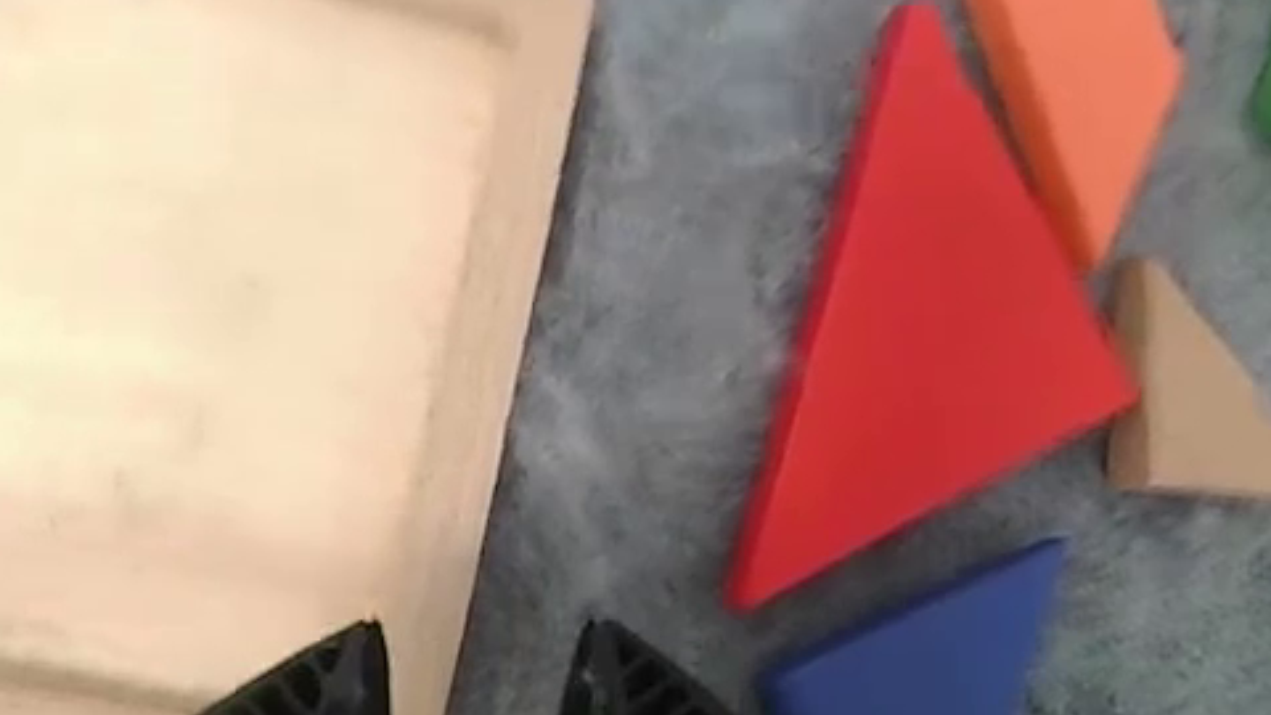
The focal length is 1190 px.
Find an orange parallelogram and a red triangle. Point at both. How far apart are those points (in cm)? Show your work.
Orange parallelogram: pixel (1073, 35), depth ≈ 18.1 cm
Red triangle: pixel (922, 342), depth ≈ 17.0 cm
Offset in the image plane ≈ 5.5 cm
Depth offset = 18.1 - 17.0 = 1.1 cm
Distance = √(offset in the image plane² + depth offset²) = √(5.5² + 1.1²) = 5.6 cm
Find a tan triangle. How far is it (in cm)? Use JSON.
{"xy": [1190, 403], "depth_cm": 17.5}
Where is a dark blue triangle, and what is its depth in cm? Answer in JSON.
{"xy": [912, 711], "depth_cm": 16.3}
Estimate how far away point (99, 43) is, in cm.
16.5
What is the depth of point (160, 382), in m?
0.161
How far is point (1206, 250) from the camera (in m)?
0.189
